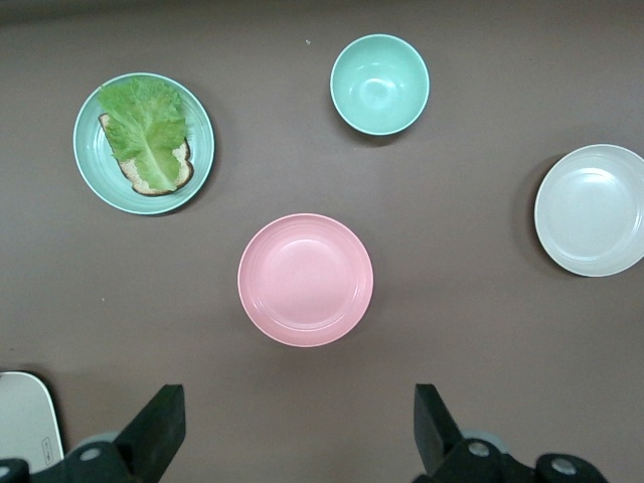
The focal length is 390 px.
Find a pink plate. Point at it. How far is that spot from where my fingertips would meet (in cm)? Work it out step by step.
Where the fingertips would meet: at (300, 393), depth ≈ 16.4 cm
Pink plate: at (305, 280), depth ≈ 58.3 cm
Forward = object depth − fingertip depth = 58.3 − 16.4 = 41.9 cm
Right of the fingertips ≈ -1.9 cm
Down from the fingertips ≈ -1.1 cm
Distance = √(forward² + right² + down²) = √(41.9² + (-1.9)² + (-1.1)²) = 42.0 cm
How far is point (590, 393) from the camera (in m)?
0.610
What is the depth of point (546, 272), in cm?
59.7
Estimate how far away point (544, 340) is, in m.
0.604
